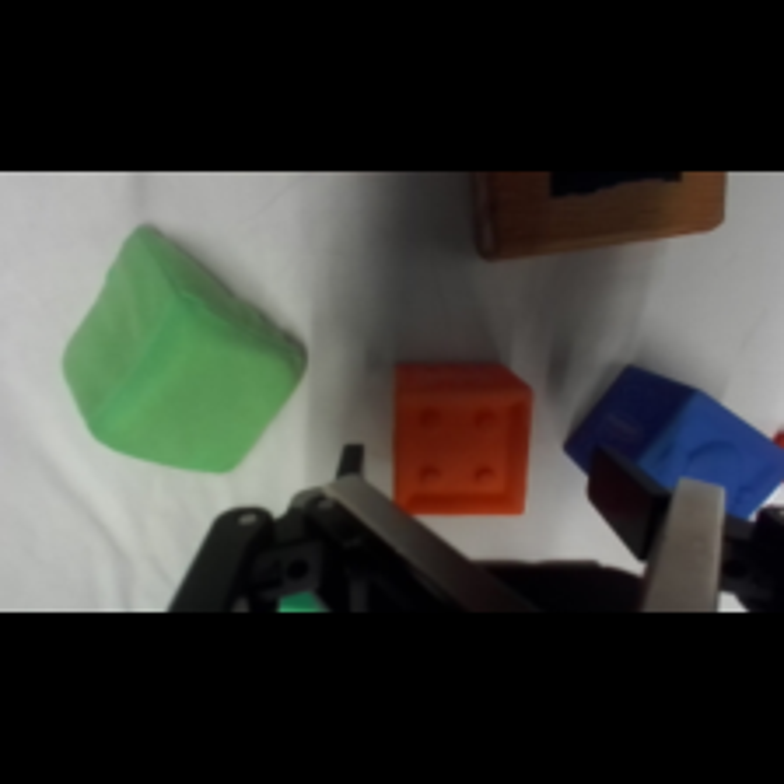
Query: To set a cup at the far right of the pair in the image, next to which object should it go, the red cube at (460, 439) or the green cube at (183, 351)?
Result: the red cube
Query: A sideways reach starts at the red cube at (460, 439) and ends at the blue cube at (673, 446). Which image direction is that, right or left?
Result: right
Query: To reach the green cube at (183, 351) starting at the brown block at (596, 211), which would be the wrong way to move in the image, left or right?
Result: right
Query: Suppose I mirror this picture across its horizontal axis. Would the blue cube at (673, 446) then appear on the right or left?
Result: right
